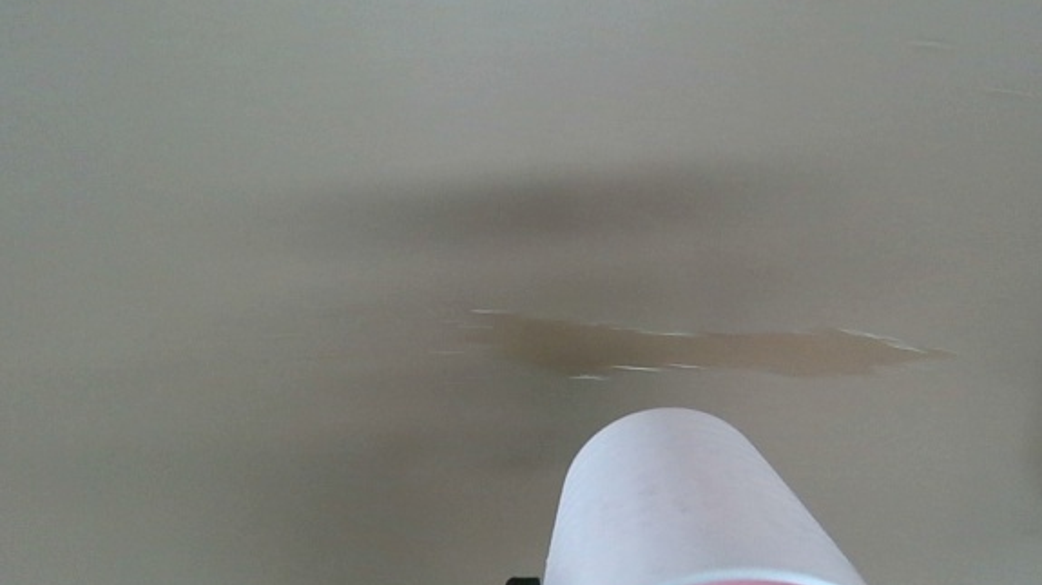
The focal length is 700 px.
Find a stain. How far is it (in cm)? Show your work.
Position in the image: (707, 348)
Edges: (471, 341), (903, 364)
Size in the image = sqrt((903 - 471)^2 + (364 - 341)^2) = 433 px
Physical size: about 25.7 cm
Distance from the camera = focal length * physical size / size in the image = 700 * 25.7 / 433 = 41.5 cm
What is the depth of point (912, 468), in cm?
45.1
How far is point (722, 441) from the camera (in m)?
0.181
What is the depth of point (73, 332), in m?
0.377
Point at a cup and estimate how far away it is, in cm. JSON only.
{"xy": [698, 520], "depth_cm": 13.4}
